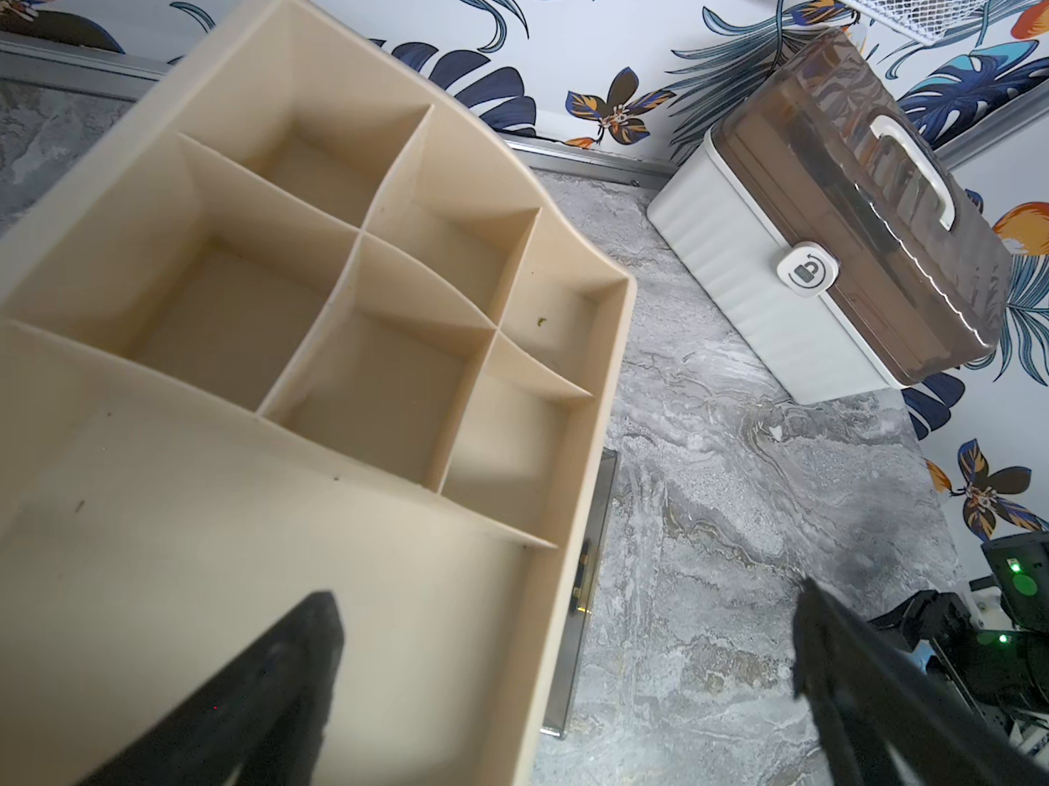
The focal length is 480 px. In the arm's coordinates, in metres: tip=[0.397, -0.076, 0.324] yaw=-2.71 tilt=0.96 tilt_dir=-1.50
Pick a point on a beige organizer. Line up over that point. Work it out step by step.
Beige organizer: at (152, 381)
Going straight down, the gripper lands at: (462, 597)
Gap right in the image ≈ -0.089 m
Gap up in the image ≈ 0.046 m
Image right, in the arm's axes = (cos(yaw), sin(yaw)) = (cos(-2.71), sin(-2.71)) = (-0.908, -0.418)
Image up, in the arm's axes = (-sin(yaw), cos(yaw)) = (0.418, -0.908)
Move = gap right · image right + gap up · image up = -0.089 · (-0.908, -0.418) + 0.046 · (0.418, -0.908) = (0.100, -0.005) m
Goal = tip + move = (0.397, -0.076) + (0.100, -0.005) = (0.497, -0.081) m
Length of the move = √(0.100² + (-0.005)²) = 0.100 m
Lined up before moving (within 0.02 m)? 0.100 ≥ 0.02, so no
